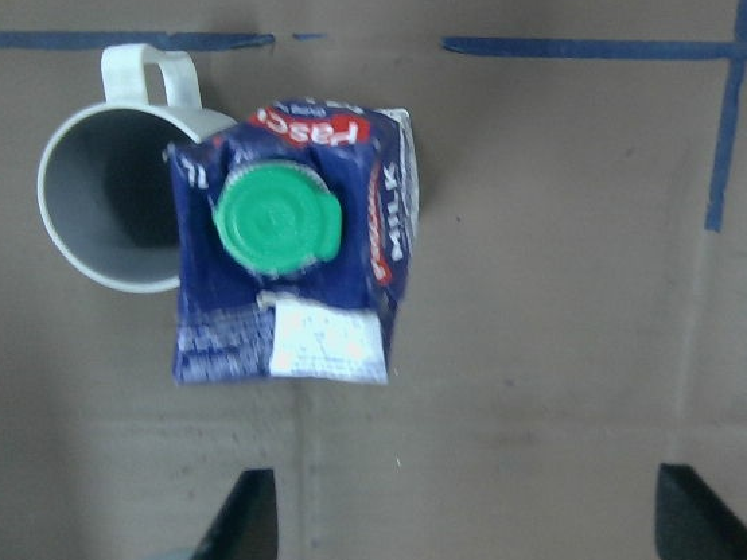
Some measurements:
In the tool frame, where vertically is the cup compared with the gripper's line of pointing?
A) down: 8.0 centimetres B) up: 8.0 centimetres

B)

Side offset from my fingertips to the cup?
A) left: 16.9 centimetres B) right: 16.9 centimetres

A)

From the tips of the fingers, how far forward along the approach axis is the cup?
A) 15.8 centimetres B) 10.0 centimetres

A)

